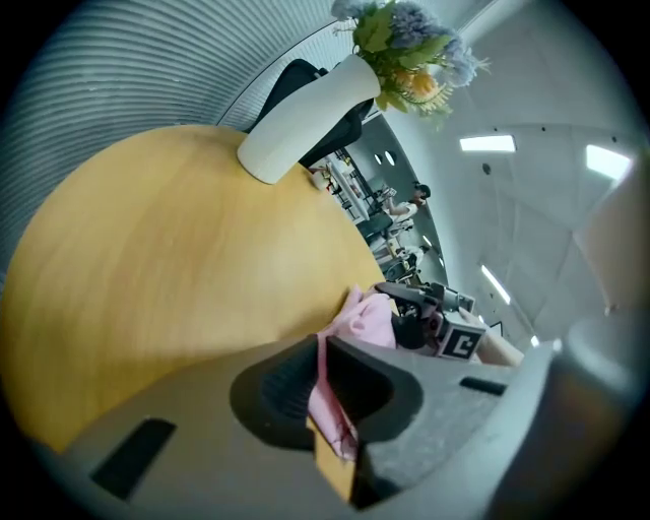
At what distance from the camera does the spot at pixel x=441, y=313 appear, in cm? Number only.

18.1

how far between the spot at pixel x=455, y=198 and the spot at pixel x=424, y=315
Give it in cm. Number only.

449.5

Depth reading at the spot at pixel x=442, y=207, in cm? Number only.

321.9

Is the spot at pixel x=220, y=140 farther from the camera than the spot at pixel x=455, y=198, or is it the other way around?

spot at pixel x=455, y=198

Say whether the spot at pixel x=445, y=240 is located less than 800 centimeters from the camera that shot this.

yes

